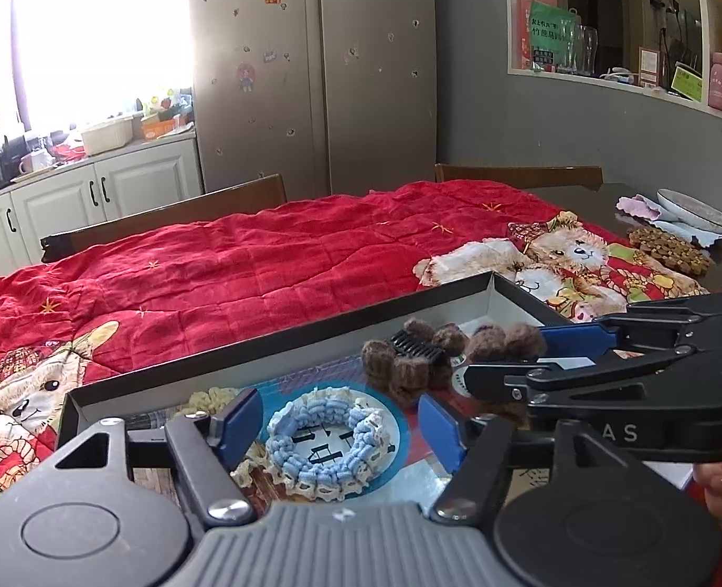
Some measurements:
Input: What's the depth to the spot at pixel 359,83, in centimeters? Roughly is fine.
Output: Its depth is about 125 cm.
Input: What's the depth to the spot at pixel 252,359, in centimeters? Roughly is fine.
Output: Its depth is about 23 cm.
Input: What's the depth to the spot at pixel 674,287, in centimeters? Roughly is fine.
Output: Its depth is about 34 cm.
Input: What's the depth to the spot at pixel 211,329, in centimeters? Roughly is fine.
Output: Its depth is about 30 cm.
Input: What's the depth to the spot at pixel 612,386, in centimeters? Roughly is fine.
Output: Its depth is about 11 cm.
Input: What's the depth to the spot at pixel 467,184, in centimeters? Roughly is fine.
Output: Its depth is about 61 cm.
